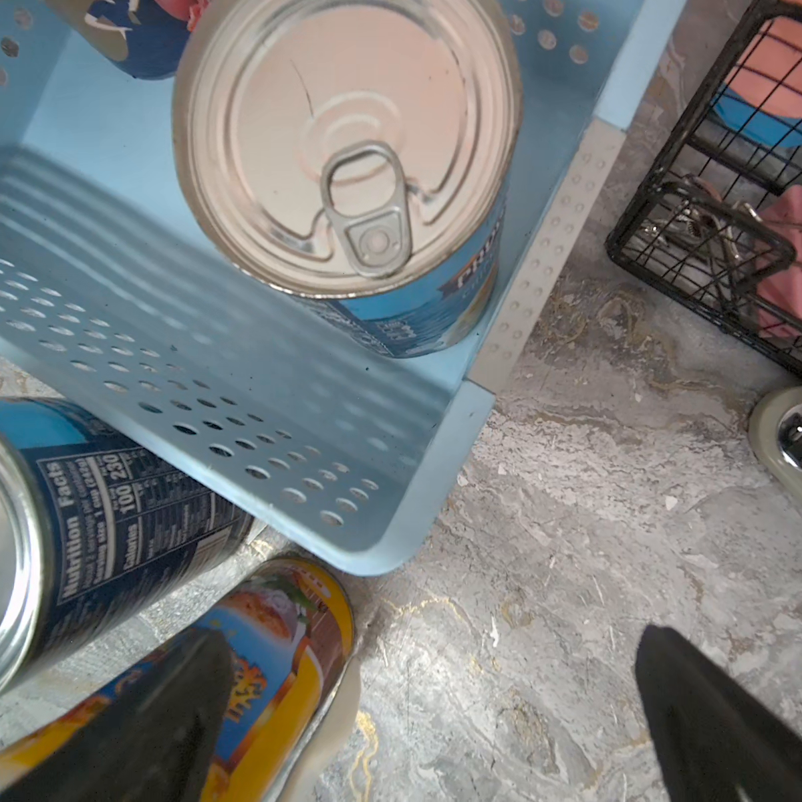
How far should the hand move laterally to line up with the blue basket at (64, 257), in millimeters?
left by 202
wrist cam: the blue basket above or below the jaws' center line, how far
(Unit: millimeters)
up by 43
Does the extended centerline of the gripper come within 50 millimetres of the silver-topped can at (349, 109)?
no
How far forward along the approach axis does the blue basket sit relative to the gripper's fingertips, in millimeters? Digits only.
180
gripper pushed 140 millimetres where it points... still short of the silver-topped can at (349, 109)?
no
